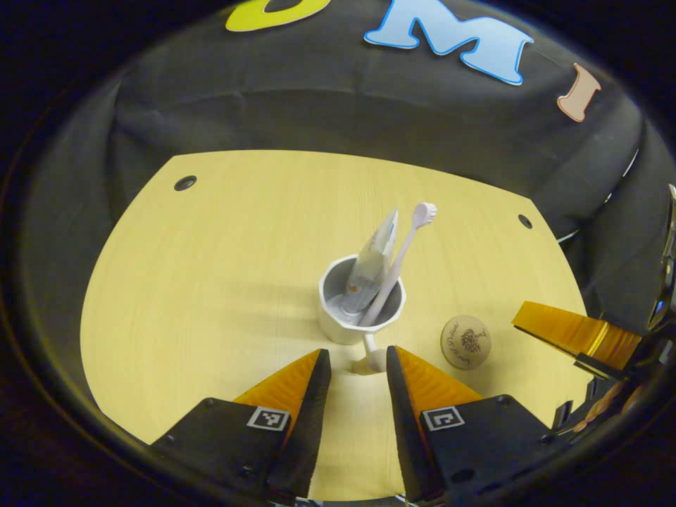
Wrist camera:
Which lies at the greater depth: the surface at (203,232) or the surface at (290,114)? Answer in a sentence. -> Of the two, the surface at (203,232) and the surface at (290,114), the farther is the surface at (290,114).
Which lies at the greater depth: the surface at (472,191) or the surface at (218,229)? Answer in a sentence. -> Of the two, the surface at (472,191) and the surface at (218,229), the farther is the surface at (472,191).
Which lies at the greater depth: the surface at (292,360) or the surface at (373,102)? Answer in a sentence. -> Of the two, the surface at (292,360) and the surface at (373,102), the farther is the surface at (373,102).
The surface at (202,391) — depth? Answer in a sentence. -> The camera's distance to the surface at (202,391) comes out to 19.9 centimeters.
In three-dimensional space, how far apart are the surface at (203,232) and the surface at (472,191)? Reply in plain English. -> Straight-line distance, the surface at (203,232) to the surface at (472,191): 65.8 centimeters.
